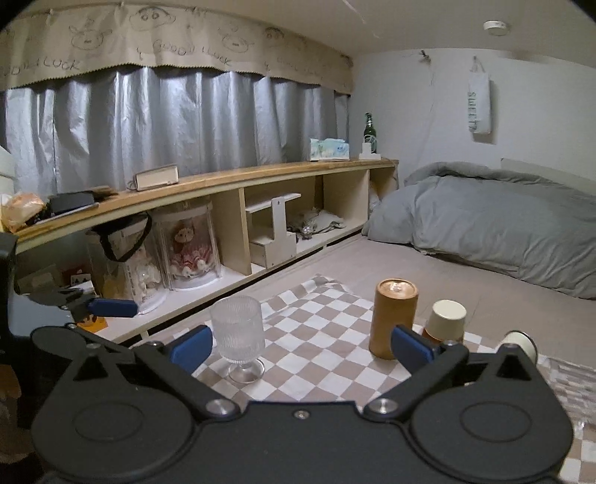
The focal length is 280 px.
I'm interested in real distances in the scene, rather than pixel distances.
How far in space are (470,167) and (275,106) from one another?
938mm

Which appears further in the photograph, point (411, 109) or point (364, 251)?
point (411, 109)

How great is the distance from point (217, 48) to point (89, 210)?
2.526 ft

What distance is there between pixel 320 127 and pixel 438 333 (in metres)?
1.242

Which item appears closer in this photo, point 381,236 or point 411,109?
point 381,236

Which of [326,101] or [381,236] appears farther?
[326,101]

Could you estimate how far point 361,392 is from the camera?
1.202ft

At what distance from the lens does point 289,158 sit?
49.23 inches

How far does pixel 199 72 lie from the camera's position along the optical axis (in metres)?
0.771

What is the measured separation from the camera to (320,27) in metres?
0.945

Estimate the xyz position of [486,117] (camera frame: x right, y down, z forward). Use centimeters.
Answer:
(82.6, -64.0, 94.0)

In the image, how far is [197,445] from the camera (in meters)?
0.042

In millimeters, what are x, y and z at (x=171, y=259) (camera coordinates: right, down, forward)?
(-364, 3, 694)

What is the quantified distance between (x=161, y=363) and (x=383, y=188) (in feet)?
4.950

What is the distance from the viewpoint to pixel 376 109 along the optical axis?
136.8 centimetres

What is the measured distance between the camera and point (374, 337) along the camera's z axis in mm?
435

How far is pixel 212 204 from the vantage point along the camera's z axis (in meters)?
0.762

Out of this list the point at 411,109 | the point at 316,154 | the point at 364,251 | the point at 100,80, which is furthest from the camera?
the point at 411,109

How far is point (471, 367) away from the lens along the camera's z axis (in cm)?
7.5

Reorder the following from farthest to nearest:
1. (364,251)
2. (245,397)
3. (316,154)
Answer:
(316,154) > (364,251) > (245,397)

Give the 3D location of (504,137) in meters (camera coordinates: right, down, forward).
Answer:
(0.955, -0.578, 0.975)

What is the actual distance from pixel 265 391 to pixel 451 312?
0.982ft

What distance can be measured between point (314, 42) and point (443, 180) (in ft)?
3.084
